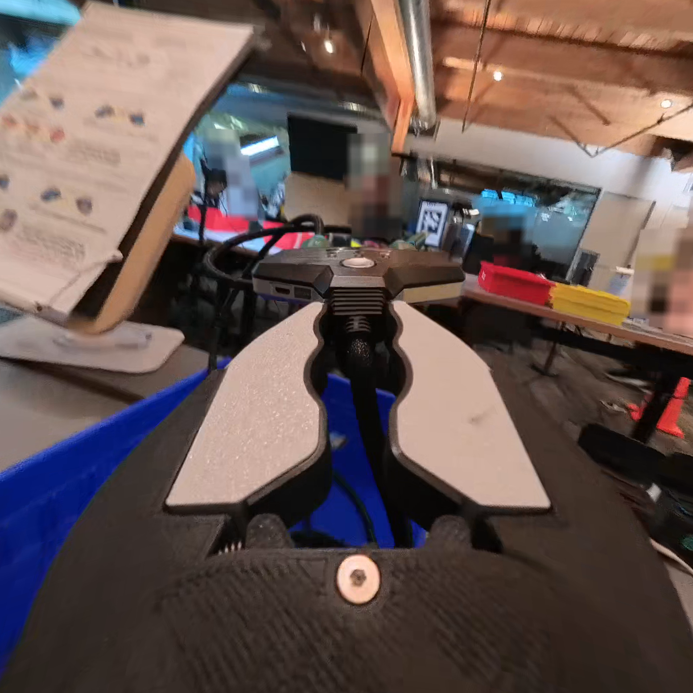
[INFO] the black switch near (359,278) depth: 141 millimetres
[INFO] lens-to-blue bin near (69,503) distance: 229 millimetres
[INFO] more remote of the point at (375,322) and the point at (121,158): the point at (121,158)
